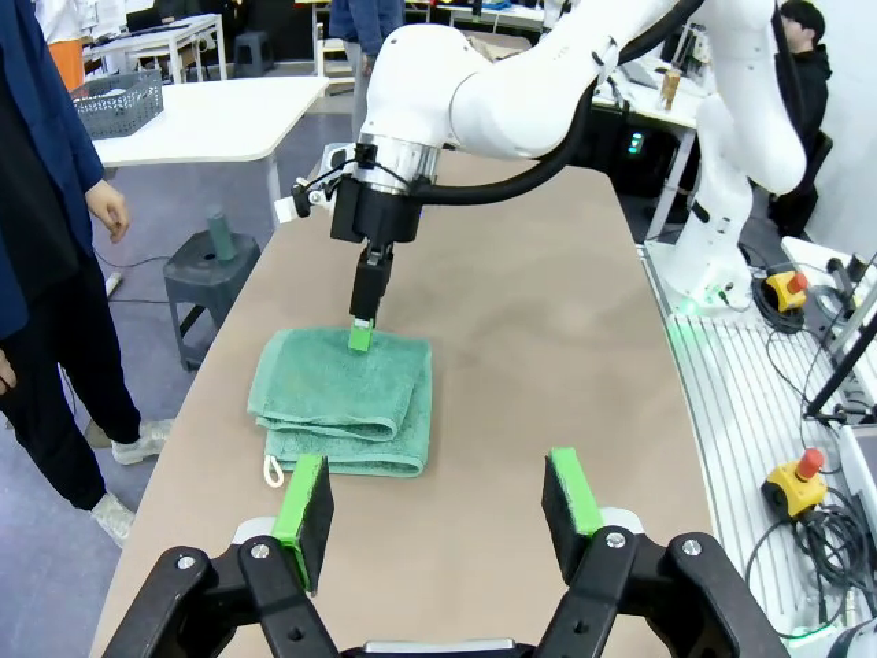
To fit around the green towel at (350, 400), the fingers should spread 19.5 centimetres.
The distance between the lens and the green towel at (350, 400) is 50.9 centimetres.
